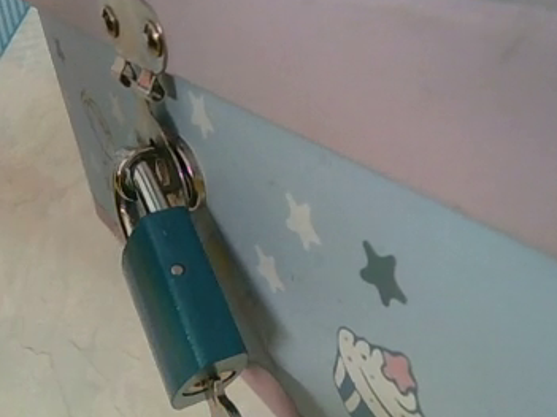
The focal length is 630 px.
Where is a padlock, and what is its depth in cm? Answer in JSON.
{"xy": [186, 317], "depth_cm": 8.8}
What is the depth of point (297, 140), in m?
0.069
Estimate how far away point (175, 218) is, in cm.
9.4
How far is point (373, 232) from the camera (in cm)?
6.2
